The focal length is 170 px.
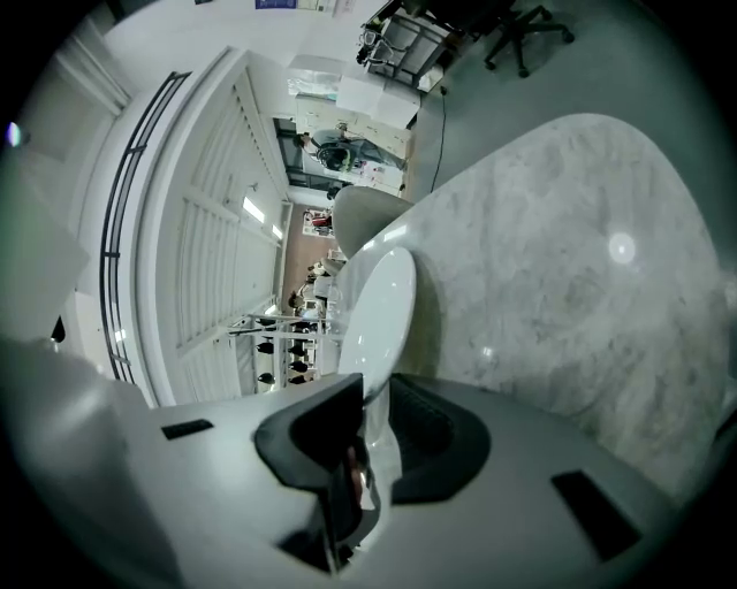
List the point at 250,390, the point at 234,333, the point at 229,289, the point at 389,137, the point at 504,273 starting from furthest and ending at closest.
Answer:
the point at 229,289
the point at 389,137
the point at 250,390
the point at 234,333
the point at 504,273

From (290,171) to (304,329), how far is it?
15.225 ft

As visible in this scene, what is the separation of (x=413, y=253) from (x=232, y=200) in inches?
145.42

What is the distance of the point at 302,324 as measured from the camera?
2064mm

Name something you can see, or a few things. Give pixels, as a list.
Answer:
- plate [380, 312]

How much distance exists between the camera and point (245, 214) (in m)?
2.861

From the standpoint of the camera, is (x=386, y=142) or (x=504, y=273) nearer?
(x=504, y=273)

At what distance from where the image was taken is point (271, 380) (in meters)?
1.928

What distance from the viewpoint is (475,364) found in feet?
0.254

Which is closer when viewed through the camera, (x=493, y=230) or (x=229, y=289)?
(x=493, y=230)

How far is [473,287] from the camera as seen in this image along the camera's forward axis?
0.086 m

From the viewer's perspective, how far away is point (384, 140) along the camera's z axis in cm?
222.7

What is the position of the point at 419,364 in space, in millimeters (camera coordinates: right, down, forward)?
(34, 57, 123)

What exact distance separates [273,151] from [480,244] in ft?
15.981

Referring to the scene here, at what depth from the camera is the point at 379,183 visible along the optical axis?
3663 mm

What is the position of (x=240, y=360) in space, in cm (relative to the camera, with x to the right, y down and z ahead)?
(-134.5, 71.7, 139.7)

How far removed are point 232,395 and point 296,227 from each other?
4.562 metres

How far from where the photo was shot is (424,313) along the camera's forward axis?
12.7cm
